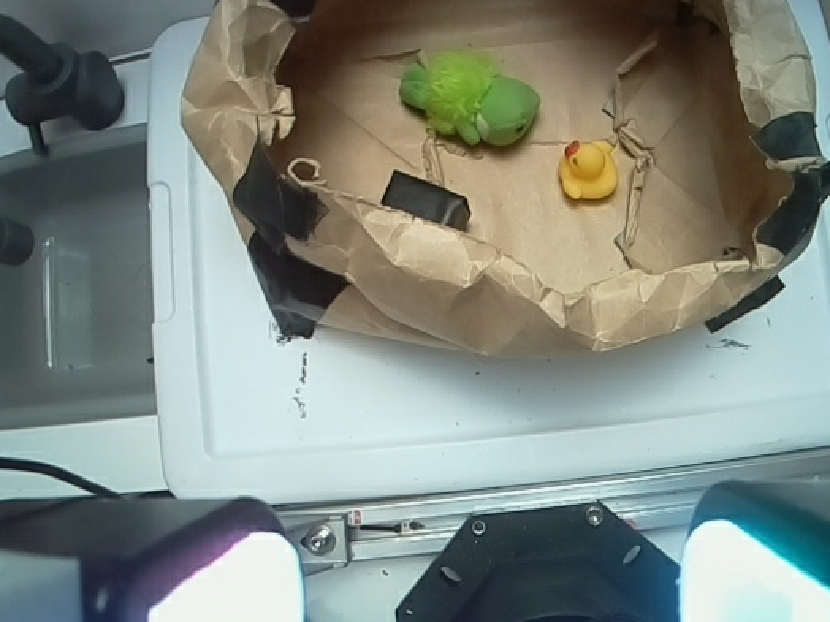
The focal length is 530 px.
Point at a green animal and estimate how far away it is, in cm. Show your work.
Position in the image: (466, 100)
Opposite edges: (450, 133), (487, 59)
Size in pixels = sqrt((487 - 450)**2 + (133 - 59)**2) = 83 px
Physical size ~ 4.6 cm
Depth = focal length * physical size / size in pixels = 530 * 4.6 / 83 = 29.4 cm
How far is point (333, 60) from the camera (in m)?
0.319
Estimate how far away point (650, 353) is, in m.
0.314
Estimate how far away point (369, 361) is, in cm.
31.5
